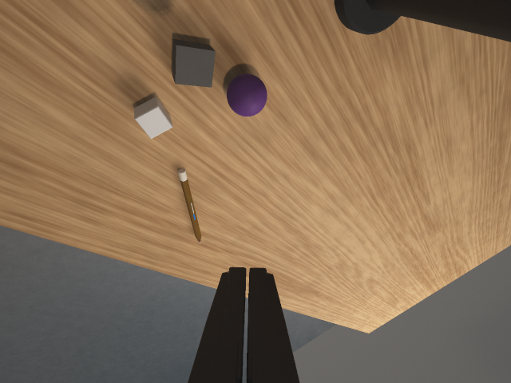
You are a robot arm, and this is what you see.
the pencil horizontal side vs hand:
Left.
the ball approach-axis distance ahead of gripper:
20.8 cm.
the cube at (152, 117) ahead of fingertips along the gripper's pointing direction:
19.3 cm.
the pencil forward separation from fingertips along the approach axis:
23.6 cm.
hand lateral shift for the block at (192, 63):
Left by 5.4 cm.
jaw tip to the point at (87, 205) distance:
30.6 cm.
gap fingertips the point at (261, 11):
26.0 cm.
